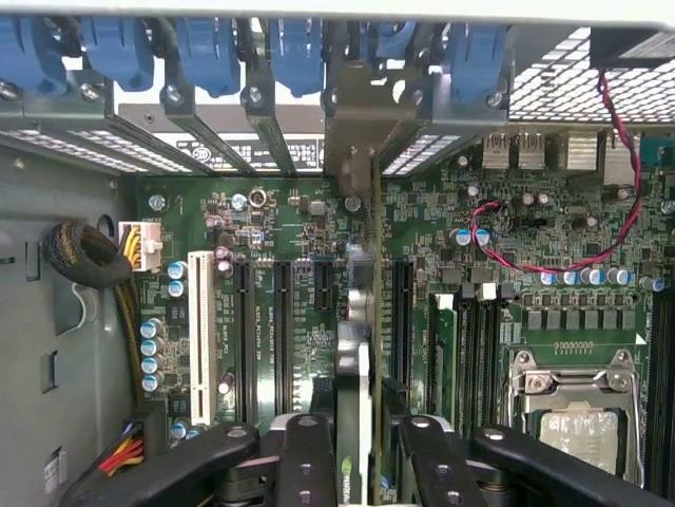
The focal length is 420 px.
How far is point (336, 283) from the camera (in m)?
0.216
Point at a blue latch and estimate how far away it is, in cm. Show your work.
Pixel: (212, 52)
Edge pixels: (181, 61), (233, 51)
Apparent size = √((233 − 181)² + (61 − 51)²) = 53 px
Physical size ≈ 1.1 cm
Depth = focal length × physical size ÷ apparent size = 420 × 1.1 ÷ 53 = 8.7 cm
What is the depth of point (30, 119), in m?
0.105
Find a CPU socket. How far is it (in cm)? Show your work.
Pixel: (576, 412)
Edge pixels: (506, 416), (638, 417)
Apparent size = √((638 − 506)² + (417 − 416)²) = 132 px
Physical size ≈ 7.3 cm
Depth = focal length × physical size ÷ apparent size = 420 × 7.3 ÷ 132 = 23.2 cm
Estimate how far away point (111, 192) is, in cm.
20.0
